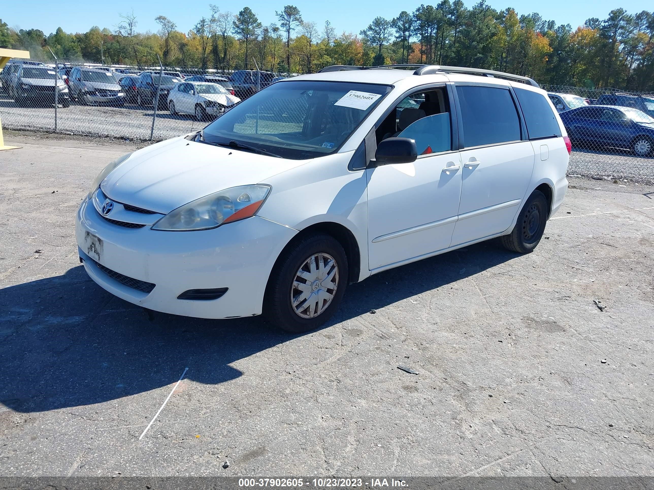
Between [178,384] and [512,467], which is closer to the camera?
[512,467]

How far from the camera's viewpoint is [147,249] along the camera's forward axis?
133 inches

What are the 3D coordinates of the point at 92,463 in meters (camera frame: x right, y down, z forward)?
(-1.09, 1.02, 2.58)

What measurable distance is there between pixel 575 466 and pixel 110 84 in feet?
84.4

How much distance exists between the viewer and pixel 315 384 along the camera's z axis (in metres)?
3.36

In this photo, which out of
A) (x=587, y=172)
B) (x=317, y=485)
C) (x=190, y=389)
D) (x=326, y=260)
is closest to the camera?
(x=317, y=485)

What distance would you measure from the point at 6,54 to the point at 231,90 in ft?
40.2

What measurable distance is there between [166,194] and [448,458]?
2309mm

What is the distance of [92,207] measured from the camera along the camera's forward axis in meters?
3.96

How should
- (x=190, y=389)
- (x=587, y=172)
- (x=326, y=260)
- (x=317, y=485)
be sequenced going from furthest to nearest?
(x=587, y=172)
(x=326, y=260)
(x=190, y=389)
(x=317, y=485)

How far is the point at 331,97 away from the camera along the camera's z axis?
4.59 m

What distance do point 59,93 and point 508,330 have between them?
2255 cm

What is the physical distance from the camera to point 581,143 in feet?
57.6

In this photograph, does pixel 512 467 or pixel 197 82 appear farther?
pixel 197 82

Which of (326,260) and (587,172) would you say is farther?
(587,172)

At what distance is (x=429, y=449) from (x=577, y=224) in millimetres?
5699

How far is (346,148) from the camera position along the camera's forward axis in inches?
158

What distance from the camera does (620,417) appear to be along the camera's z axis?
3.22 metres

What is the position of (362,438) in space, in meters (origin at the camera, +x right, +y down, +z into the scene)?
(0.19, 1.01, 2.89)

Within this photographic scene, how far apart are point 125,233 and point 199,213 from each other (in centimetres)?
50

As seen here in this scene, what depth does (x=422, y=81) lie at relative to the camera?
4.63 meters

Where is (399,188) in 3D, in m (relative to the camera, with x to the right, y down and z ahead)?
(0.56, -0.43, 4.25)

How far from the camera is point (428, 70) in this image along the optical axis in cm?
482
